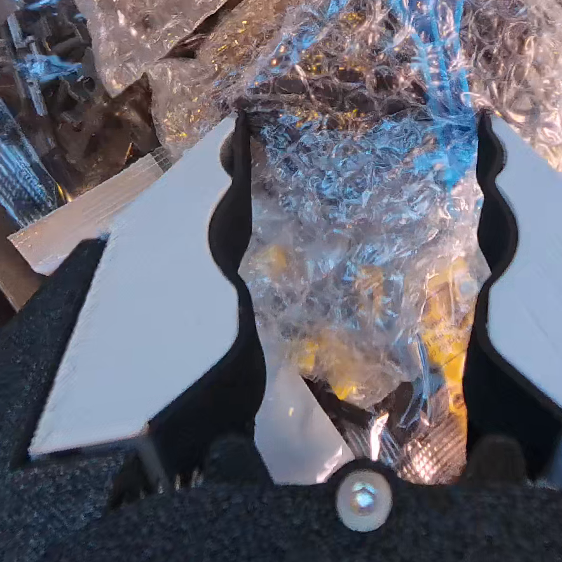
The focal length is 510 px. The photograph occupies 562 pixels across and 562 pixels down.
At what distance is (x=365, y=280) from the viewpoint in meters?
0.152

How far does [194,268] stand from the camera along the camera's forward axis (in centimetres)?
8.9

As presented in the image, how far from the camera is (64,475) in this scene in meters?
0.068

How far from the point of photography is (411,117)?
13.2 centimetres

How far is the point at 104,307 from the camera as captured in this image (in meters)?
0.086

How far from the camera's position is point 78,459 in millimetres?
70

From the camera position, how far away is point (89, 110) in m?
0.169

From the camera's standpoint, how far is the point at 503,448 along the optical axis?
2.42 inches
